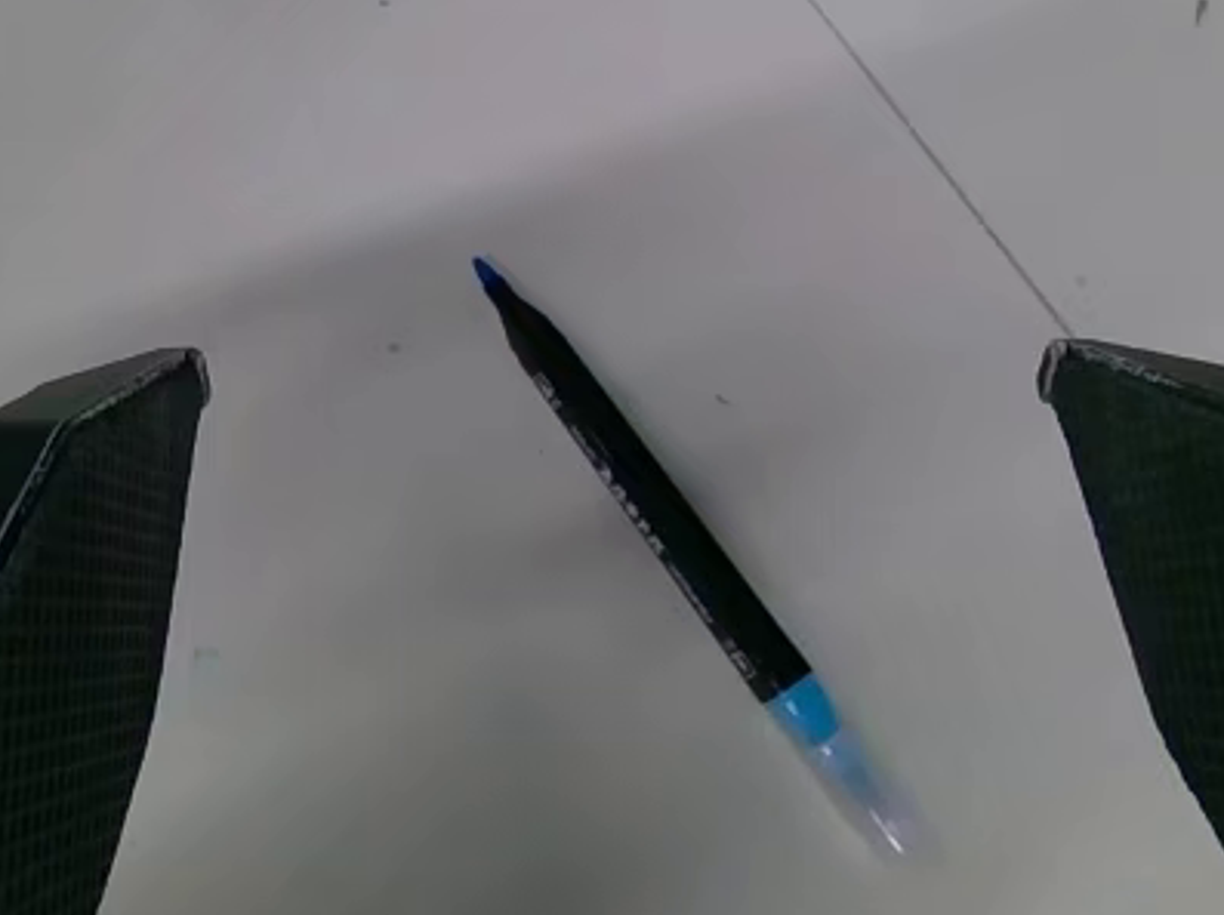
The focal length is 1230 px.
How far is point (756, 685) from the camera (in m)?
0.233
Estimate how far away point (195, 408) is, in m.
0.103
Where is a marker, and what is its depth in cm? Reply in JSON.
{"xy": [763, 654], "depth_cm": 23.2}
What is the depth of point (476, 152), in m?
0.284
